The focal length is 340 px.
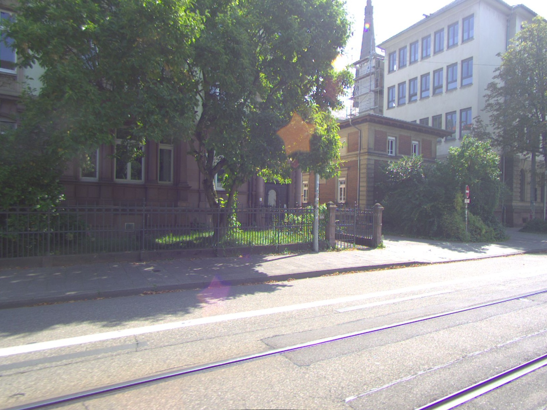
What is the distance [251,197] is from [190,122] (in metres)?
9.67

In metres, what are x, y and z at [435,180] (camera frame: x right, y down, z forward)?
(9.26, -1.35, 19.39)

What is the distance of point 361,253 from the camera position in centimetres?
1140

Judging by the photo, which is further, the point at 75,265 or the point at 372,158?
the point at 372,158

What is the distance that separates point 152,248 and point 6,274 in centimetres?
318

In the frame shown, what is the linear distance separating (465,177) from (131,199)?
53.1 ft

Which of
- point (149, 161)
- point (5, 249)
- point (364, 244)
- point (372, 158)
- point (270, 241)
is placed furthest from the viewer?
point (372, 158)

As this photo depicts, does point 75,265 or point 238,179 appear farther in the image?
point 238,179

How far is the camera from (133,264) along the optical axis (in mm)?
8385

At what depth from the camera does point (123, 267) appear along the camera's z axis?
8.00 metres

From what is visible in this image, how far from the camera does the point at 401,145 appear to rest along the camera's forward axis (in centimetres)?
2458

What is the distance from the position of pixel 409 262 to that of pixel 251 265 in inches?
205

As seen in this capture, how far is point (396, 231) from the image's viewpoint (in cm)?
2016

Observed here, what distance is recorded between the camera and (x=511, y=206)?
31.0m

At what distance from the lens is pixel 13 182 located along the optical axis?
24.9 ft

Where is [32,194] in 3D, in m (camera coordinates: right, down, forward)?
(-5.57, -0.24, 7.74)

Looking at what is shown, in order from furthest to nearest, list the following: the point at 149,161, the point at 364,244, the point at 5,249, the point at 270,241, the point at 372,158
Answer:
the point at 372,158 > the point at 364,244 > the point at 149,161 > the point at 270,241 > the point at 5,249

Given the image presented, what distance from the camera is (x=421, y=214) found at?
19.0m

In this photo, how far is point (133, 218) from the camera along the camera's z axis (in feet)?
41.6

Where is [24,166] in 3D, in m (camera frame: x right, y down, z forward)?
(-5.88, -0.88, 7.91)

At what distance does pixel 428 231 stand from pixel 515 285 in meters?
11.6

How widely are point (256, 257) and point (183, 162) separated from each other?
5700 millimetres

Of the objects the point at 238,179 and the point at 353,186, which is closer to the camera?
the point at 238,179
